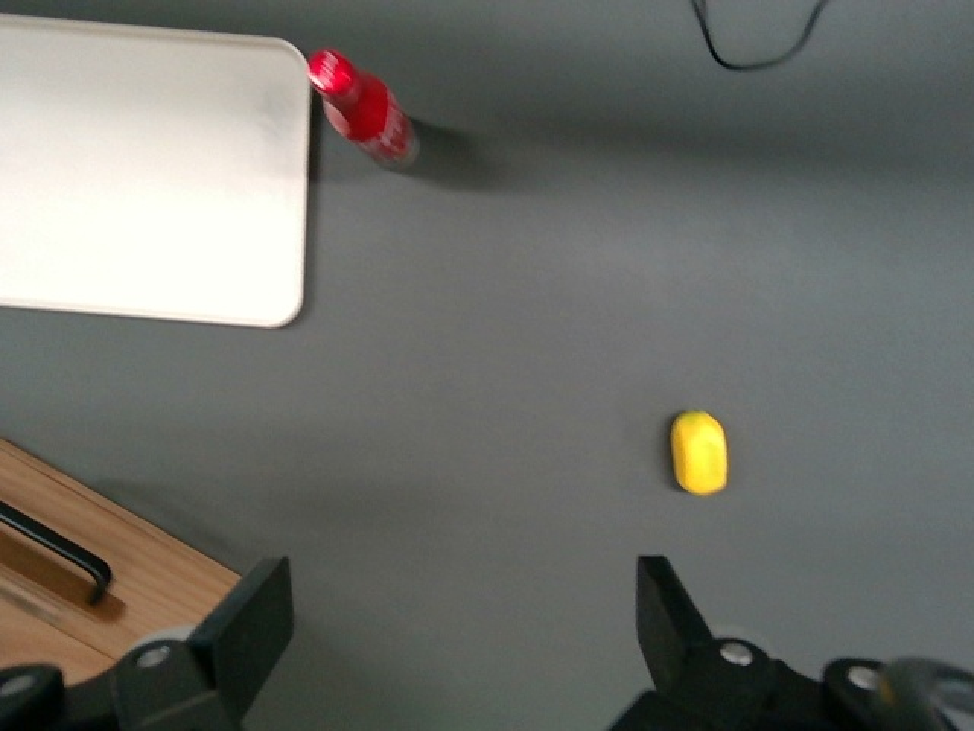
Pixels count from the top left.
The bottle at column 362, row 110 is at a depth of 42 centimeters.
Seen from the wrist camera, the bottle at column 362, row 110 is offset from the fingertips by 9 centimeters to the left.
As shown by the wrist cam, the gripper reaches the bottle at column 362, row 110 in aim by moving up.
